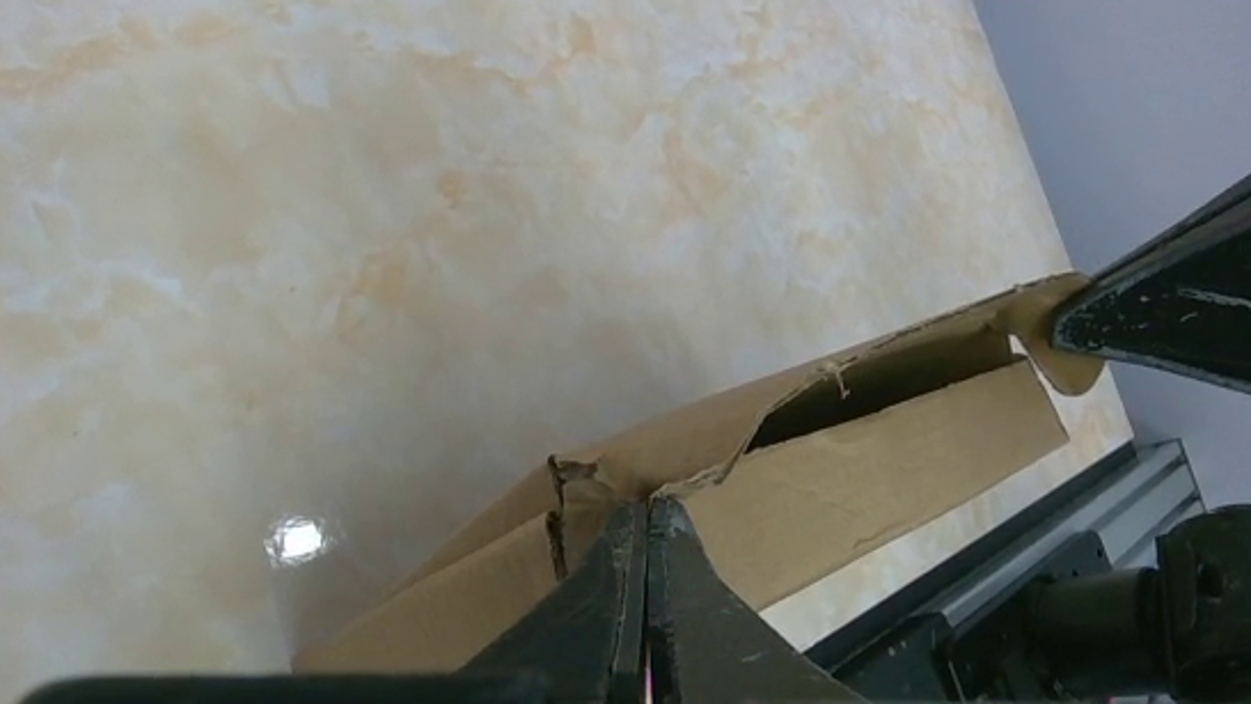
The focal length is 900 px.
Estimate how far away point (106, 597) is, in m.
0.218
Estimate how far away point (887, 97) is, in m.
0.546
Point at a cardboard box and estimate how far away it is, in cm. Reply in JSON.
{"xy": [821, 459], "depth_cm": 19.7}
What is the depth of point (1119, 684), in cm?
42.8
